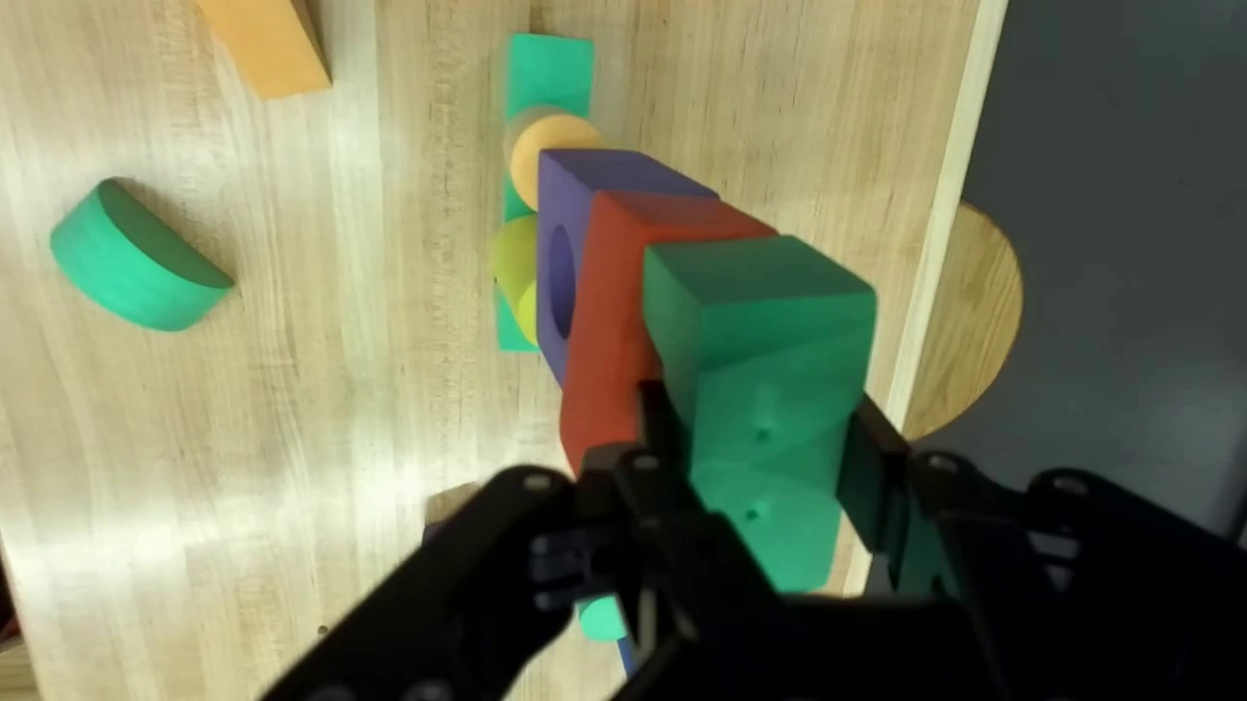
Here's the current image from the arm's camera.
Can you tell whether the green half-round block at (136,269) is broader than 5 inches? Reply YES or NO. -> NO.
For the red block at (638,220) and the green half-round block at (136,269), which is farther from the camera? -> The green half-round block.
